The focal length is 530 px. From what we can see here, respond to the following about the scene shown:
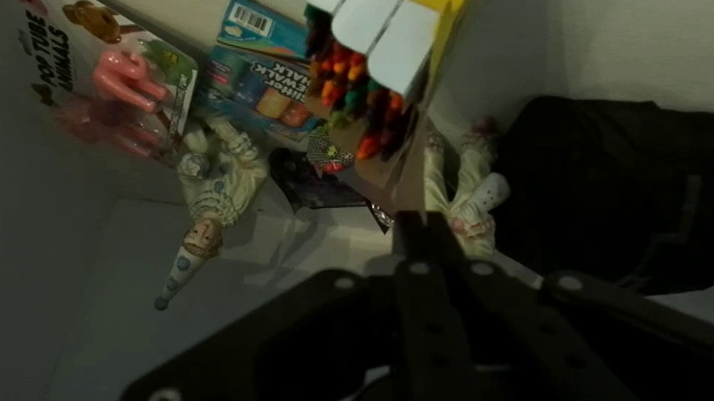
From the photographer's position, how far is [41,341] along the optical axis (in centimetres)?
53.7

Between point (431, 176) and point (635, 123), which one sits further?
point (431, 176)

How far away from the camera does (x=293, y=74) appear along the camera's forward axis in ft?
1.113

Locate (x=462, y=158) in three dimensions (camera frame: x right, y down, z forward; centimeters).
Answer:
(8.0, -3.3, 41.5)

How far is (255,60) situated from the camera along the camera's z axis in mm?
333

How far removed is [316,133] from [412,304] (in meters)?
0.297

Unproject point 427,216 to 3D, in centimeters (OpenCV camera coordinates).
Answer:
(2.1, 0.5, 16.4)

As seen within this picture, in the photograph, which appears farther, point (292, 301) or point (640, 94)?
point (640, 94)

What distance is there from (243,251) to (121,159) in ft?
0.562

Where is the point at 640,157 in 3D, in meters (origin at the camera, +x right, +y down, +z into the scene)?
(0.180, -0.028, 0.352)

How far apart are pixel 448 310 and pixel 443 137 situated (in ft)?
1.106

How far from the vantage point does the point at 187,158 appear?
41.5 centimetres

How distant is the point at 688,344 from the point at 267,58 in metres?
0.278

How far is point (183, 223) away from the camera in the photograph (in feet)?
2.082

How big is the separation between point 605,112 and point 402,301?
30.5 centimetres

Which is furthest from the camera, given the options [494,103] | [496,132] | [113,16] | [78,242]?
[78,242]

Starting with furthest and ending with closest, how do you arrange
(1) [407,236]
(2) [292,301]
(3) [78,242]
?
1. (3) [78,242]
2. (1) [407,236]
3. (2) [292,301]

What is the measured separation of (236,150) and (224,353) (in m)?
0.342

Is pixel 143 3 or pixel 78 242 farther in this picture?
pixel 78 242

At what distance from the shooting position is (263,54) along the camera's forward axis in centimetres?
32.6

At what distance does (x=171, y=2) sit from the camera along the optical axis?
33.0cm

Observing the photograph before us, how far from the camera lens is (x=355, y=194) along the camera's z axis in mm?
522

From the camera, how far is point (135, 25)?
0.322 metres
